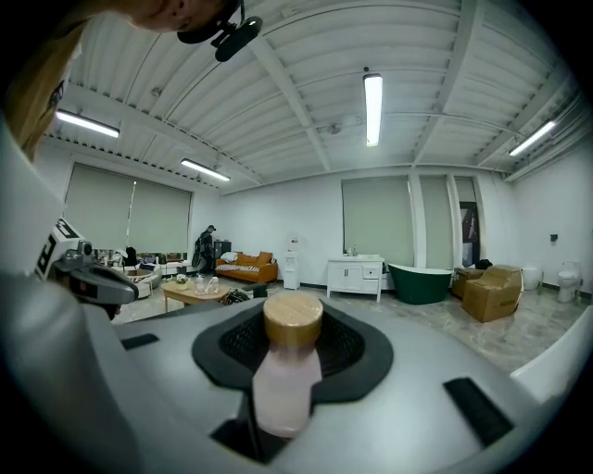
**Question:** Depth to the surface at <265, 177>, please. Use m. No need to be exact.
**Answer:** 3.74 meters

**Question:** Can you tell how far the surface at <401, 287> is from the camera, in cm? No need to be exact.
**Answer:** 202 centimeters

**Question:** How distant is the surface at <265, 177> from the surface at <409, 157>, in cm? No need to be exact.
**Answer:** 355 centimeters

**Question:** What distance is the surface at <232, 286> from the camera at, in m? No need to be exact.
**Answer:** 2.97 meters

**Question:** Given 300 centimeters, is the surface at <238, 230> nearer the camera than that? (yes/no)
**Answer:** no

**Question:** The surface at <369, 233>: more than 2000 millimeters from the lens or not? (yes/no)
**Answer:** yes

